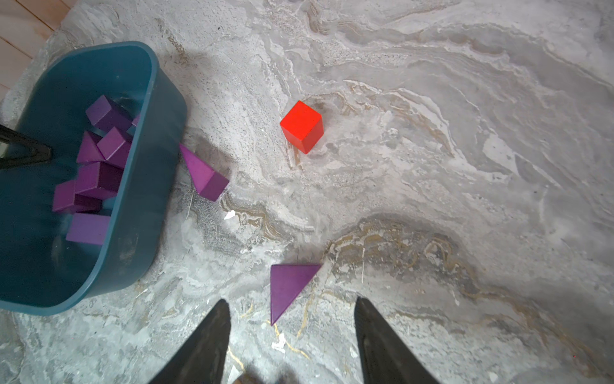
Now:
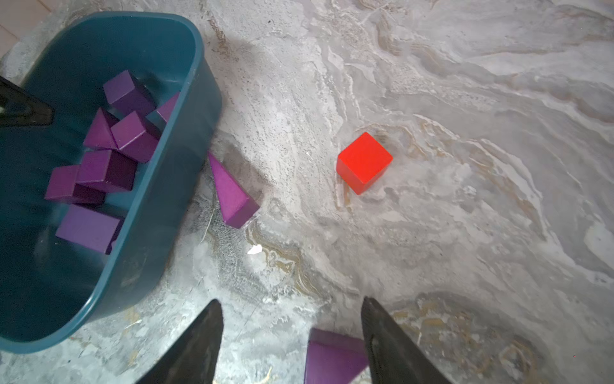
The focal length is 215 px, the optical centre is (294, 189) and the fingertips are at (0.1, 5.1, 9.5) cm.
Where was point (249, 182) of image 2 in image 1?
[219, 163]
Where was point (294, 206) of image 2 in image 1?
[256, 174]
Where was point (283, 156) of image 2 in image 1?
[243, 136]
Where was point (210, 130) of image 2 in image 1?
[178, 129]
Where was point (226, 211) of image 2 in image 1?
[198, 185]
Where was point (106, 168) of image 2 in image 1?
[98, 177]
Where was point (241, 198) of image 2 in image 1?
[208, 175]
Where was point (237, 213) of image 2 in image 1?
[205, 187]
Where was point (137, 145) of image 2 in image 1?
[120, 154]
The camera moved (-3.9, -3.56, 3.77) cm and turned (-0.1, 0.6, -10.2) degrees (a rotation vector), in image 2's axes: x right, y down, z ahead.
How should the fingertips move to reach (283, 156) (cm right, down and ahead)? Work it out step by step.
Match in image 1: (243, 136)
Lens distortion: small
Corrected for the turn = (243, 136) rotated by (0.1, -0.6, 10.2) degrees = (251, 127)
Parallax in x = 251 - 283 = -32 px
Pixels from centre = 251 - 294 = -43 px
Depth = (focal length * move right - pixels from centre * move ahead) / parallax = (215 * (-3.9) - (-43) * 3.77) / (-32) = (-838.5 - (-162.11)) / (-32) = -676.39 / (-32) = 21.1 cm
Right of the camera ~ -1.0 cm
Down from the camera ~ -3.0 cm
Offset = (right, down, depth) - fingertips = (-1.0, -3.0, 21.1) - (0.1, 5.1, 9.5) = (-1.1, -8.1, 11.6) cm
Between the fingers? no
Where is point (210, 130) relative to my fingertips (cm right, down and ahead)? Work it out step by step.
Match in image 1: (178, 129)
Lens distortion: small
Corrected for the turn = (178, 129) rotated by (0.1, -0.6, 10.2) degrees = (188, 108)
Parallax in x = 188 - 210 = -22 px
Pixels from centre = 188 - 294 = -106 px
Depth = (focal length * move right - pixels from centre * move ahead) / parallax = (215 * (-3.9) - (-106) * 3.77) / (-22) = (-838.5 - (-399.62)) / (-22) = -438.88 / (-22) = 19.9 cm
Right of the camera ~ -7.8 cm
Down from the camera ~ -5.0 cm
Offset = (right, down, depth) - fingertips = (-7.8, -5.0, 19.9) - (0.1, 5.1, 9.5) = (-7.9, -10.1, 10.4) cm
Between the fingers? no
